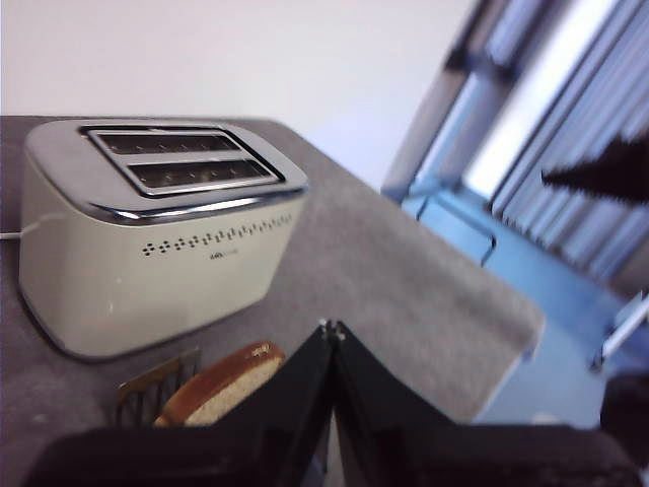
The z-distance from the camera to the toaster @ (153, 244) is 37 centimetres.
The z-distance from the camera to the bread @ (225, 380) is 31 centimetres.
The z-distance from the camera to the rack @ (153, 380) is 43 centimetres.
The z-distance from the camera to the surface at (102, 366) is 43 centimetres.
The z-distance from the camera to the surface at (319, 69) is 119 centimetres.
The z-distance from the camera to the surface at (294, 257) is 70 centimetres.
